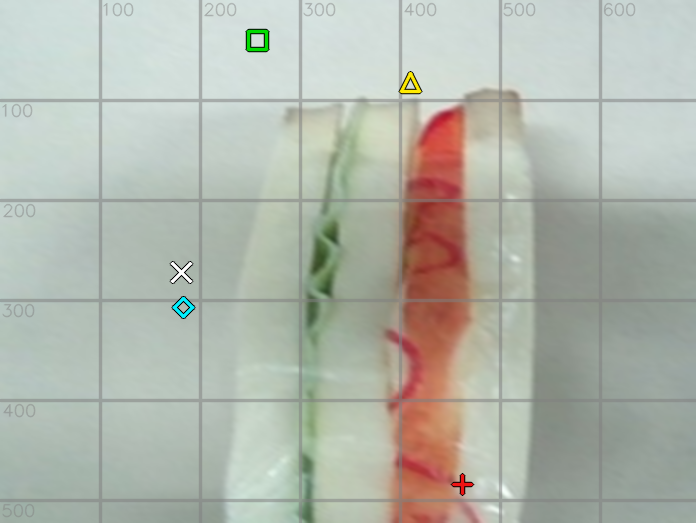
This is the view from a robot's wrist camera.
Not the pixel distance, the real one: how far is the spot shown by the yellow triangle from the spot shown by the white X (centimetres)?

My estimate is 7.2 cm.

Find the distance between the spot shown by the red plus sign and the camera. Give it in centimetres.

The camera is 13.7 cm from the spot shown by the red plus sign.

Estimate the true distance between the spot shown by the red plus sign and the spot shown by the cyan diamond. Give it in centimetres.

It's about 12.0 cm.

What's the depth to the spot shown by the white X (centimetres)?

Looks like 23.8 cm.

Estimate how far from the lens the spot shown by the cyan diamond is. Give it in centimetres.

I'd say 24.0 cm.

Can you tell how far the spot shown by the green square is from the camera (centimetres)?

It's roughly 22.5 cm from the lens.

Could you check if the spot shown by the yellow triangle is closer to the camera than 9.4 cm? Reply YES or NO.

NO

